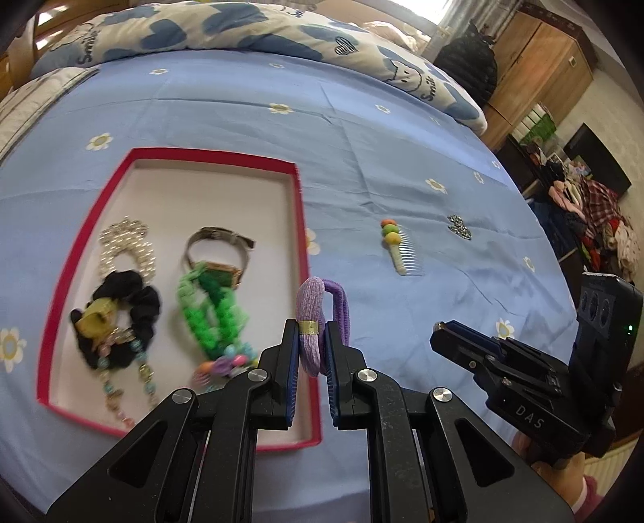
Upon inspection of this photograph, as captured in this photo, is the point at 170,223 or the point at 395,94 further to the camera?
the point at 395,94

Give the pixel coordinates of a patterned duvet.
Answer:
[241,28]

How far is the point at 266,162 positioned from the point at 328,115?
0.251 metres

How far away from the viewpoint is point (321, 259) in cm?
25.1

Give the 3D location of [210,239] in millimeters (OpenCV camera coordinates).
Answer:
(-95, -24, 221)

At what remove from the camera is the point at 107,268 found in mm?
164

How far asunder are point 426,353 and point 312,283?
0.179m

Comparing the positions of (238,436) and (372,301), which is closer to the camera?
(238,436)

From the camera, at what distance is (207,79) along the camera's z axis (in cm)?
39.6

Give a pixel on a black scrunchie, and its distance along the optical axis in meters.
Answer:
(120,314), 0.152 meters

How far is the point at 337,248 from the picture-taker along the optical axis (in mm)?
266

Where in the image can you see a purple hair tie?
[312, 309]

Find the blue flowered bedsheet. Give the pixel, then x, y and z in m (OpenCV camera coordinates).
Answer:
(362, 141), at (0.097, -0.231, 0.416)

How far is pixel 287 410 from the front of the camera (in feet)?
0.225

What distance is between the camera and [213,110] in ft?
1.112

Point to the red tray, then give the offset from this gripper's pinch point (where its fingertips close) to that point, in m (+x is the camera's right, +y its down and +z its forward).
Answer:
(300,209), offset (-0.010, -0.090, 0.116)

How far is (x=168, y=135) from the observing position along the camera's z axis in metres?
0.280

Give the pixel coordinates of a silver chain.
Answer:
(459, 227)

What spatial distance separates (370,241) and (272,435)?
8.99 inches

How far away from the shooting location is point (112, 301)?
0.457 ft

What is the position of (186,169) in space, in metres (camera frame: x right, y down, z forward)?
(-0.149, -0.114, 0.255)

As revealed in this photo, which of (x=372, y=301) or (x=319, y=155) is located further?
(x=319, y=155)

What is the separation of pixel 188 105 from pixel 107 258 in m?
0.319
